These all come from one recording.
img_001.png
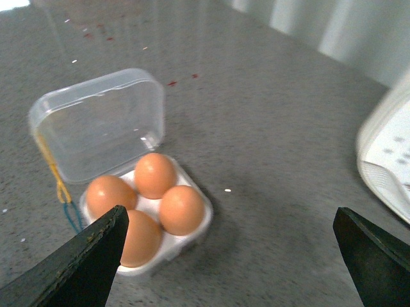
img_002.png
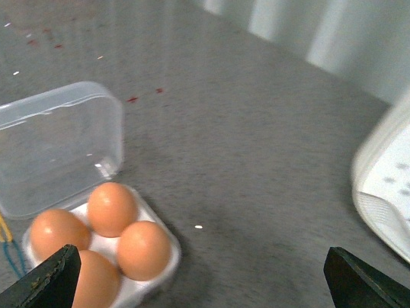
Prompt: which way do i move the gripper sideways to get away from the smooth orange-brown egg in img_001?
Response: Right

